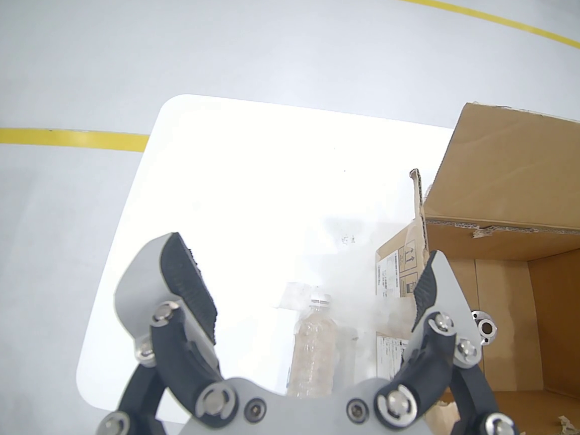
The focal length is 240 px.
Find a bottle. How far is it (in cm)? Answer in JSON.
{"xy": [314, 350], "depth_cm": 36.9}
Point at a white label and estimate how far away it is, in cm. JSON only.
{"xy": [390, 348], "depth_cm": 34.4}
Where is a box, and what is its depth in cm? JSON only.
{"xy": [531, 204], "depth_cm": 26.3}
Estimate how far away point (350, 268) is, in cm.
41.7
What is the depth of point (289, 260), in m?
0.415
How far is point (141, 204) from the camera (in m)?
0.428
